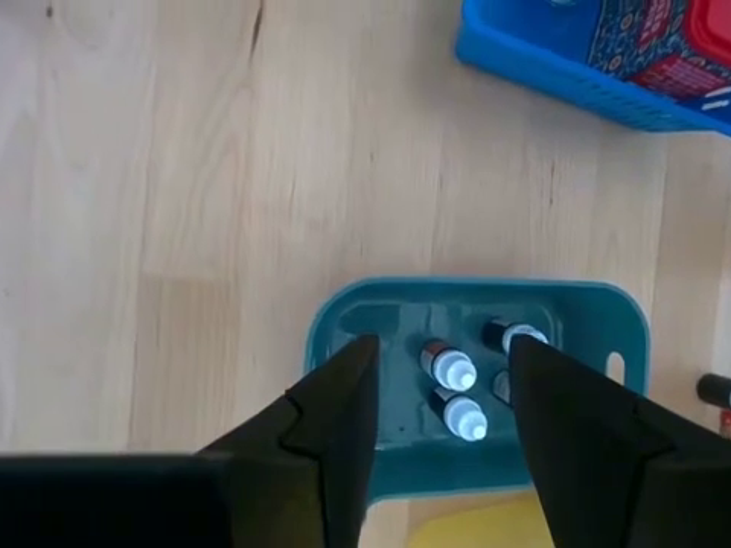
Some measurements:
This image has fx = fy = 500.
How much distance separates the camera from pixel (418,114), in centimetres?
26
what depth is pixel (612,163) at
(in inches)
11
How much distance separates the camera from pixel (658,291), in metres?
0.28
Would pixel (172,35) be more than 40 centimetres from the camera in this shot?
no
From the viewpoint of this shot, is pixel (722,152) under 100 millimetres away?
no
